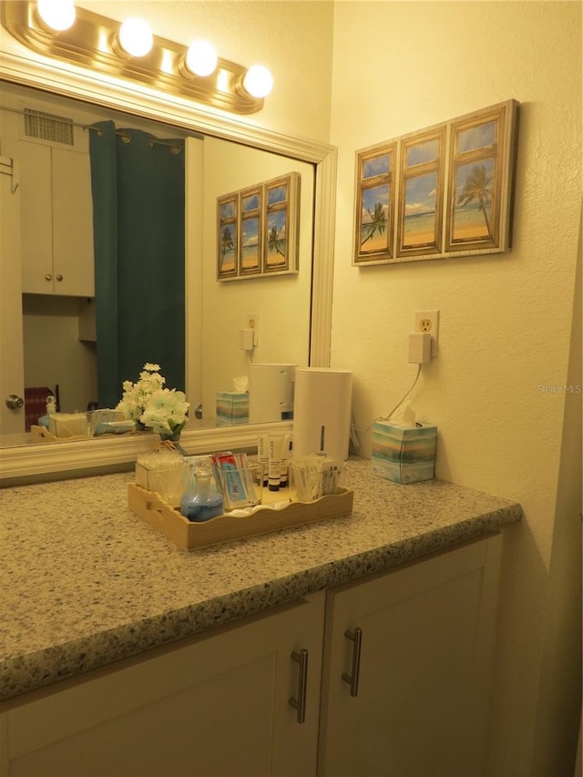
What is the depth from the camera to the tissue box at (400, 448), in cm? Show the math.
Edges: (371, 452), (436, 452)
True size parallel to the image plane ≈ 15.1 cm
Size in pixels = 436 - 371 = 65 px
Focal length ≈ 530 px
Distance = focal length · true size / size in pixels = 530 · 15.1 / 65 = 123.1 cm
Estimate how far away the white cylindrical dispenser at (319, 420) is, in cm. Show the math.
Edges: (324, 368), (320, 455)
True size parallel to the image plane ≈ 22.0 cm
Size in pixels = √((324 - 320)² + (455 - 368)²) = 87 px
Distance = focal length · true size / size in pixels = 530 · 22.0 / 87 = 134.0 cm
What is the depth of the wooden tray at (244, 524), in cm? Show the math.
Edges: (128, 507), (352, 511)
True size parallel to the image plane ≈ 38.4 cm
Size in pixels = √((352 - 128)² + (511 - 507)²) = 224 px
Distance = focal length · true size / size in pixels = 530 · 38.4 / 224 = 90.9 cm
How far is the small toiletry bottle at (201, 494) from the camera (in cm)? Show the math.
Edges: (201, 465), (201, 522)
True size parallel to the image plane ≈ 9.3 cm
Size in pixels = 522 - 465 = 57 px
Distance = focal length · true size / size in pixels = 530 · 9.3 / 57 = 86.5 cm
